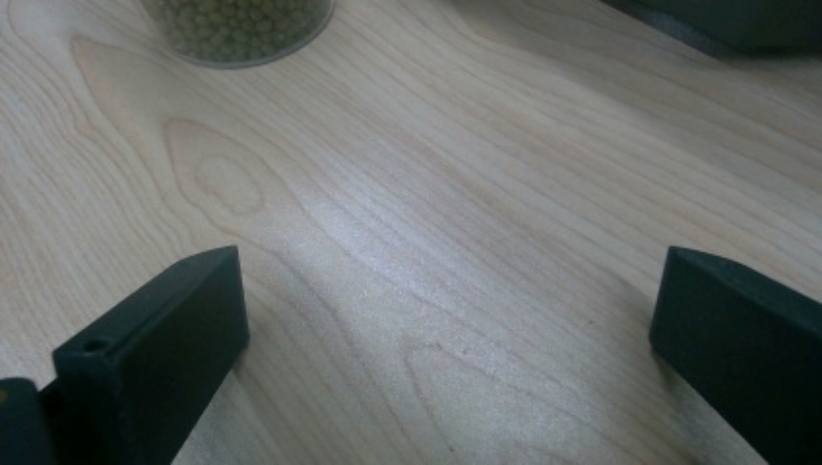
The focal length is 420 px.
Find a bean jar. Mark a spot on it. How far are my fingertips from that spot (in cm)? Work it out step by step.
Where the fingertips would meet: pixel (443, 257), depth ≈ 11.2 cm
Bean jar: pixel (239, 26), depth ≈ 10.7 cm
Ahead = object depth − fingertip depth = 10.7 − 11.2 = -0.5 cm
Right of the fingertips ≈ -5.3 cm
Down from the fingertips ≈ -5.9 cm
Distance = √(ahead² + right² + down²) = √((-0.5)² + (-5.3)² + (-5.9)²) = 7.9 cm
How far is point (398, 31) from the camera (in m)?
0.12
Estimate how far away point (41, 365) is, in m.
0.08
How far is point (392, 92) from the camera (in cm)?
11.2
